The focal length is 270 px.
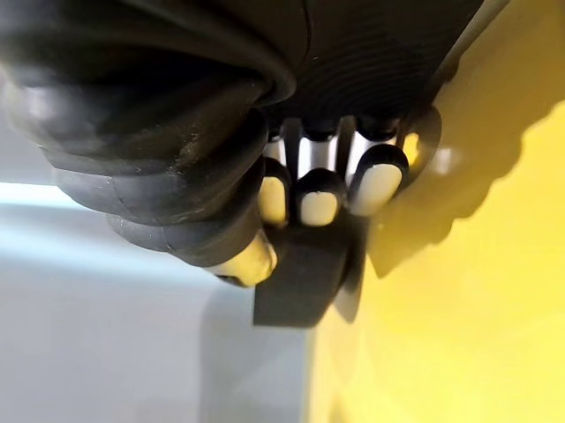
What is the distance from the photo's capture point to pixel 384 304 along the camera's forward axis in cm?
10.6

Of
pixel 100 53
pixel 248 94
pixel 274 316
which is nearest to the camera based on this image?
pixel 100 53

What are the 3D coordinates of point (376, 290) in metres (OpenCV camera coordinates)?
(0.043, 0.029, 0.114)

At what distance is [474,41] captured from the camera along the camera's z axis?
0.299ft

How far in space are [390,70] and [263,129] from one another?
43 mm

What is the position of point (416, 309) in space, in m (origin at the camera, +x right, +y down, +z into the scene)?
(0.044, 0.028, 0.085)

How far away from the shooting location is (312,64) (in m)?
0.07

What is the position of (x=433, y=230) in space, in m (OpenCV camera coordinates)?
(0.065, 0.003, 0.109)

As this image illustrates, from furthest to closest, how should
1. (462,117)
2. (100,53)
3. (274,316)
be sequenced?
1. (274,316)
2. (462,117)
3. (100,53)

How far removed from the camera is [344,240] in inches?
5.42

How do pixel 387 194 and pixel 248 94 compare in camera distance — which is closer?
pixel 248 94

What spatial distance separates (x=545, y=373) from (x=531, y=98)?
7.0 centimetres

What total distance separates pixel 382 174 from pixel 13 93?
111 mm

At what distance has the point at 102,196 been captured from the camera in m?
0.06

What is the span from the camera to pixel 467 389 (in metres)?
0.06

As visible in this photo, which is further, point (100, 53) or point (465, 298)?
point (465, 298)

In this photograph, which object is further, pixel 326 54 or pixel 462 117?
pixel 462 117

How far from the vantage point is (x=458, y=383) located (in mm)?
65

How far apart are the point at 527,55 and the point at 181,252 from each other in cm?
11.1

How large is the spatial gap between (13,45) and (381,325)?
123mm

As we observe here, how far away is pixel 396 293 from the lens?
9.6cm

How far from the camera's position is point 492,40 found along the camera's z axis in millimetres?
83

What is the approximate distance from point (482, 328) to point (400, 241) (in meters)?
0.07
